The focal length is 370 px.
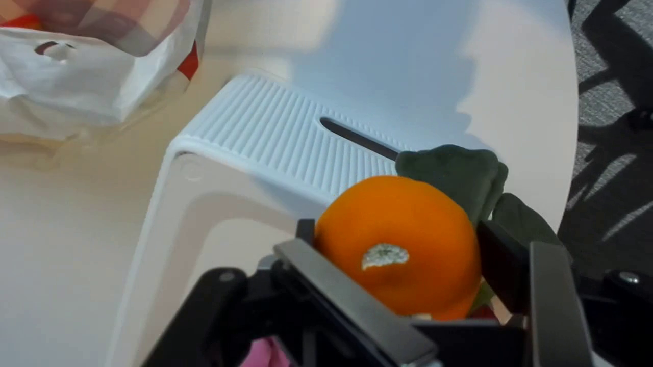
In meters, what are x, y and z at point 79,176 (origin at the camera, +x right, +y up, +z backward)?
(-0.286, 0.010, -0.431)

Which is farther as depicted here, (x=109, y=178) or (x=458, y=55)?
(x=109, y=178)

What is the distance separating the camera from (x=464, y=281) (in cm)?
14.2

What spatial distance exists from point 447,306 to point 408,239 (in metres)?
0.030

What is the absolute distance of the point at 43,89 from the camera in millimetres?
235

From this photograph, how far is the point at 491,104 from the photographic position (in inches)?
13.99

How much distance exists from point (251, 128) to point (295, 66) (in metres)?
0.119

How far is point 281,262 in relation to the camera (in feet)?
0.391

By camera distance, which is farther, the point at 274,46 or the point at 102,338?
the point at 102,338

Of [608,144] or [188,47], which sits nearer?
[188,47]

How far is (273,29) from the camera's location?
1.116 ft

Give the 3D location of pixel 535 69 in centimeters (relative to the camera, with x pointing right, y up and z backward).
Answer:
(18.7, 10.5, -33.7)

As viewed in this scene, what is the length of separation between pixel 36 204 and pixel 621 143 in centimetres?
142.8

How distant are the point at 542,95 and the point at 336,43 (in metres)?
0.196

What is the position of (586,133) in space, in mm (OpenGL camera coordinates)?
(782, 158, -1134)

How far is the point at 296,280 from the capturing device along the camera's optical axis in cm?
10.9

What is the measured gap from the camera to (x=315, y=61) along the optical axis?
0.351 metres

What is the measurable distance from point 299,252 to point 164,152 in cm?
34.0

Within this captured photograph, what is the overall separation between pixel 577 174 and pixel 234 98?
125.5 centimetres

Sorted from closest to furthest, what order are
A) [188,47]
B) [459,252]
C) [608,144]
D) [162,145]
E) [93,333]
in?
[459,252]
[188,47]
[162,145]
[93,333]
[608,144]

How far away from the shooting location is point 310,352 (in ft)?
0.338

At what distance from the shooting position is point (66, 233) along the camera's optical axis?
47.4cm

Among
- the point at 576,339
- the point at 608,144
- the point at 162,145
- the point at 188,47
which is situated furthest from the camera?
the point at 608,144
